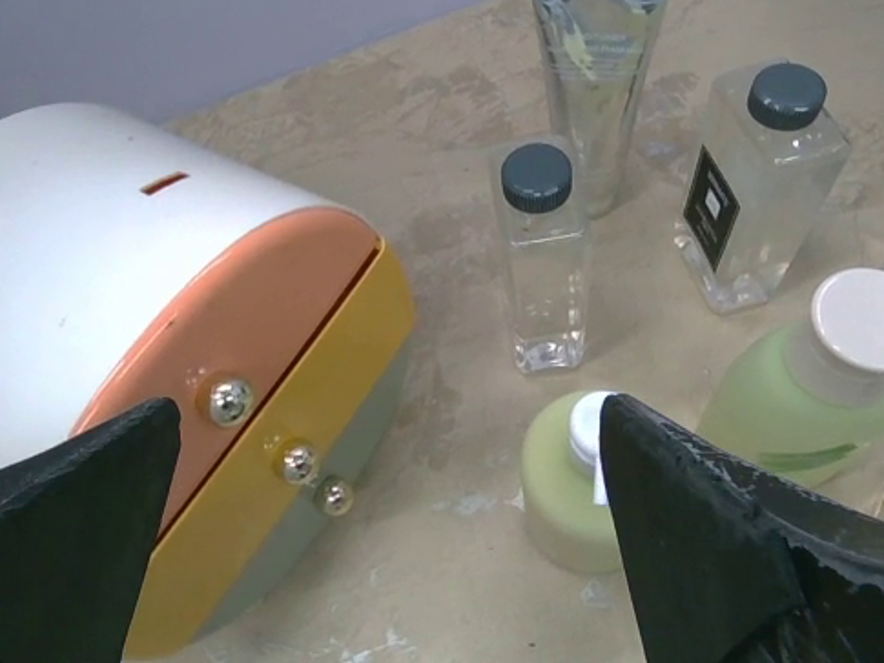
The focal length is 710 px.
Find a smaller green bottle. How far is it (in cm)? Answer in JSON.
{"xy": [821, 387], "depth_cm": 31.2}
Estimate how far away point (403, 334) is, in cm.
40.6
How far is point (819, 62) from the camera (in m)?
0.590
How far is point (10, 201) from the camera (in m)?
0.301
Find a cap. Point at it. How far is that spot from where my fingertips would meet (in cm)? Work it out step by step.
Where the fingertips would meet: at (387, 413), depth ~ 14.8 cm
Cap: at (788, 91), depth ~ 35.5 cm
Forward = object depth - fingertip depth = 35.5 - 14.8 = 20.7 cm
Right of the fingertips ~ 19.1 cm
Down from the fingertips ~ -12.7 cm
Distance = sqrt(forward**2 + right**2 + down**2) = sqrt(20.7**2 + 19.1**2 + (-12.7)**2) = 30.9 cm
